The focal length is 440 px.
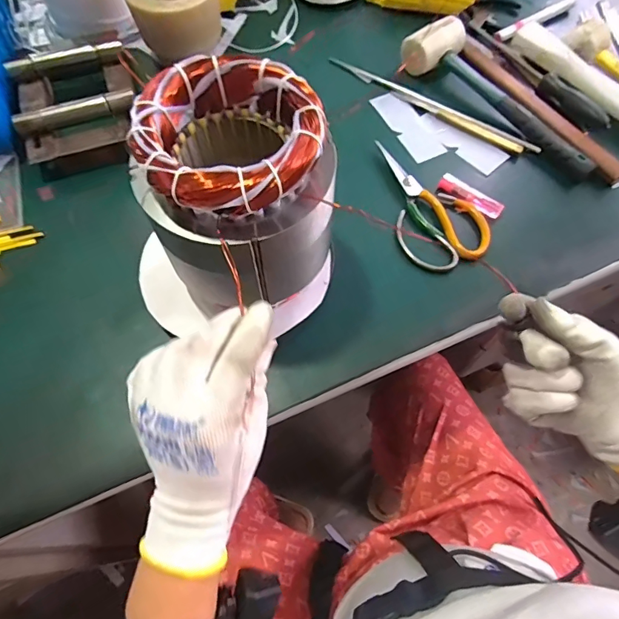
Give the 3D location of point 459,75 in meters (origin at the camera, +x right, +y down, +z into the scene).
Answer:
(0.197, -0.304, 0.598)

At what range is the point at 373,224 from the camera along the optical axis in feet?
1.658

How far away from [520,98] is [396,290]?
315 millimetres

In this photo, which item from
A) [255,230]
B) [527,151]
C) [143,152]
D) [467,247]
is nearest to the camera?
[143,152]

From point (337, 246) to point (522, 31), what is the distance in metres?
0.421

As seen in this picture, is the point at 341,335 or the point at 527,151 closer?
the point at 341,335

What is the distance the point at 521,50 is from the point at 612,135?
168 millimetres

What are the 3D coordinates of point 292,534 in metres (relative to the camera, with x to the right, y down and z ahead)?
(-0.024, 0.316, 0.603)

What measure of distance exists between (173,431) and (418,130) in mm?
497

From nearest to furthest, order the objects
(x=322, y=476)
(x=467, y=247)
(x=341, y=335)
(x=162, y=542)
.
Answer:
1. (x=162, y=542)
2. (x=341, y=335)
3. (x=467, y=247)
4. (x=322, y=476)

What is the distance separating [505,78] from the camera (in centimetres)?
58.9

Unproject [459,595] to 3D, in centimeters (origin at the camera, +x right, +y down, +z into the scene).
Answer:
(12.6, 24.2, 35.7)

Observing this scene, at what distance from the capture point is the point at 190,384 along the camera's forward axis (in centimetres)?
25.2

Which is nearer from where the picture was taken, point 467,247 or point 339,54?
point 467,247

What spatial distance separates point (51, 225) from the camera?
51.1 centimetres

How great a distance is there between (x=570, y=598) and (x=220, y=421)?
23.1 centimetres

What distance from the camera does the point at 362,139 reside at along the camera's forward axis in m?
0.559

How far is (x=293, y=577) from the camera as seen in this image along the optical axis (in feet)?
1.753

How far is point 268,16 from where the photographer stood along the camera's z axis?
2.234 ft

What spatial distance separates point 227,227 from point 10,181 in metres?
0.361

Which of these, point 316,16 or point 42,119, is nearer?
point 42,119

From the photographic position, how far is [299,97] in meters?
0.331

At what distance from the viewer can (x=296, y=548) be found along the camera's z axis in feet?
1.901
